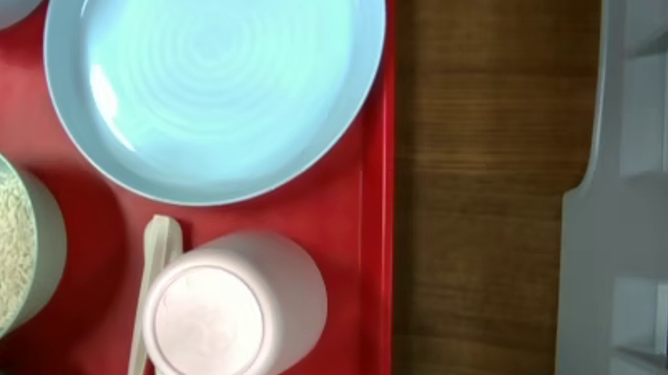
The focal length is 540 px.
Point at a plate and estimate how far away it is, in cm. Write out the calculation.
Pixel: (216, 19)
Edges: (45, 55), (379, 55)
Size in pixels = 379 - 45 = 334 px
Real size ≈ 18.2 cm
Depth = focal length × real size / size in pixels = 540 × 18.2 / 334 = 29.4 cm
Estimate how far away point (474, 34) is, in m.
0.28
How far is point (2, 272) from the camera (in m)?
0.31
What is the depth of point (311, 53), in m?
0.29
